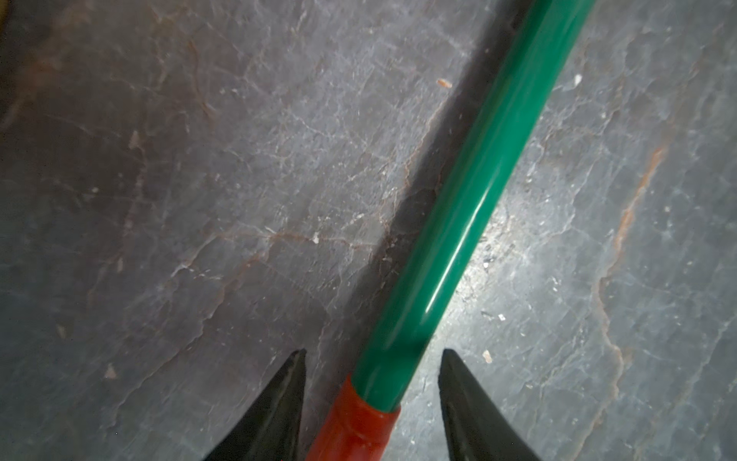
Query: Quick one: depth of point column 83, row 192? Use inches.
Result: The distance between the lens and point column 83, row 192 is 4.0in.
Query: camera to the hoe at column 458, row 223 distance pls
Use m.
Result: The camera is separated from the hoe at column 458, row 223 by 0.098m.
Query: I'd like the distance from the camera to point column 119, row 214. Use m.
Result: The depth of point column 119, row 214 is 0.102m.
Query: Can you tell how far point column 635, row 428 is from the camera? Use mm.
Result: The distance between the lens and point column 635, row 428 is 137mm.
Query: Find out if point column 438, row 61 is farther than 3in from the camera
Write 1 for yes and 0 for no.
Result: 1
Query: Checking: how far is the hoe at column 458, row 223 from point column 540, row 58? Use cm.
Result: Taking depth into account, the hoe at column 458, row 223 and point column 540, row 58 are 6.7cm apart.
